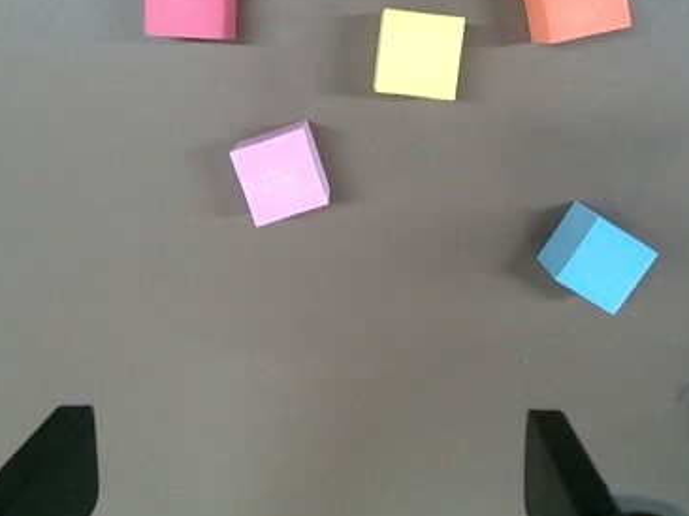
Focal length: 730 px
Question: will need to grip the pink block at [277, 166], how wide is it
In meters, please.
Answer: 0.064

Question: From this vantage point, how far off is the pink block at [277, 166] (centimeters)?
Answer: 56.2

